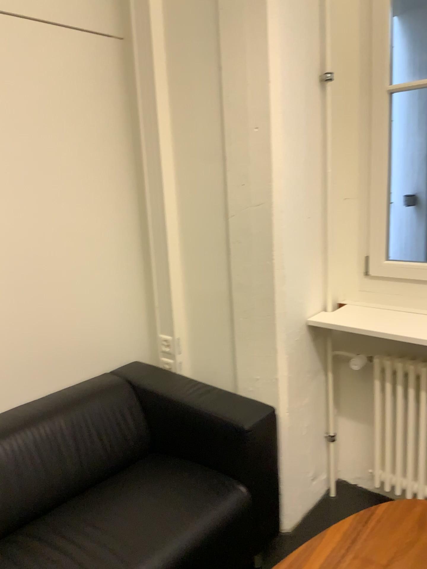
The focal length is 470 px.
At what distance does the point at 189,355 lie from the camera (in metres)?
2.29

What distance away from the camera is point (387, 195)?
85.5 inches

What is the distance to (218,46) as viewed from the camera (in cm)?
185

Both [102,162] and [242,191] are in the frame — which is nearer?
[242,191]

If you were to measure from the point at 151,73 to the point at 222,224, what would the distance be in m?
0.70

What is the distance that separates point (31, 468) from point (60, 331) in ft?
1.89

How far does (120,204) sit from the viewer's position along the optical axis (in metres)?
2.21

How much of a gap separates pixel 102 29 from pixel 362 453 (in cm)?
228

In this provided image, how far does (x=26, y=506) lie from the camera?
1.62 meters

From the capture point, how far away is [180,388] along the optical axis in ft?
6.50

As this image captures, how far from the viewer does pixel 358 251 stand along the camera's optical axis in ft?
7.17

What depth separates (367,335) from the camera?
1.89 metres

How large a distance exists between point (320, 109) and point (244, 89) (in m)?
0.34

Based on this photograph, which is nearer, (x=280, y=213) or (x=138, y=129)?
(x=280, y=213)

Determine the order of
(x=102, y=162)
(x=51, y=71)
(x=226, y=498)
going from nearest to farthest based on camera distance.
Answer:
1. (x=226, y=498)
2. (x=51, y=71)
3. (x=102, y=162)

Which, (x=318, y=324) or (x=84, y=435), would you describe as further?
(x=318, y=324)

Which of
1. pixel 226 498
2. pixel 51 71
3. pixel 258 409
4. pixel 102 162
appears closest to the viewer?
pixel 226 498

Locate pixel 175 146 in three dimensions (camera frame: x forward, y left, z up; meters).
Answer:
(2.06, 0.16, 0.57)

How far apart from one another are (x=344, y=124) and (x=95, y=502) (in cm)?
178

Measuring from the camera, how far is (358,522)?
4.91 ft

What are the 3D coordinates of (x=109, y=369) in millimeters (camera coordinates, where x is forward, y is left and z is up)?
(2240, 489, -428)

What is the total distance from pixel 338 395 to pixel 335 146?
1112mm

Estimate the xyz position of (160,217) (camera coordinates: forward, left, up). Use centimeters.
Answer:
(214, 24, 27)
